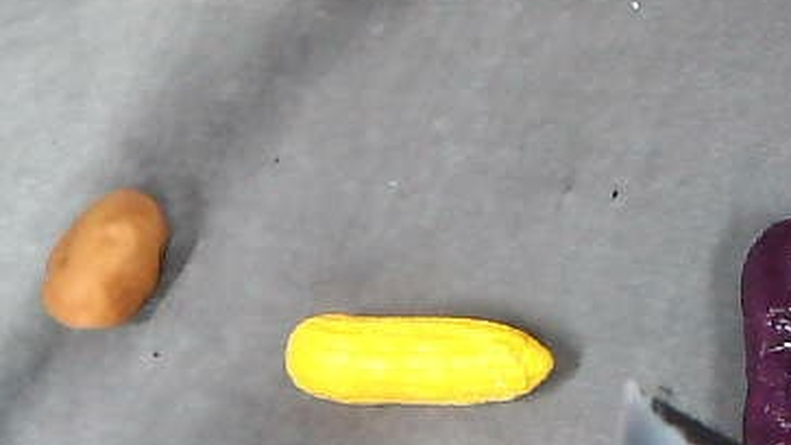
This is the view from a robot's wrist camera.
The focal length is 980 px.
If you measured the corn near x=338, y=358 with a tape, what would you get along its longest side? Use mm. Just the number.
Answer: 129
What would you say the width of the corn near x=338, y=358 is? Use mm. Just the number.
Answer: 39
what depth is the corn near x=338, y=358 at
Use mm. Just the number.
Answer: 473
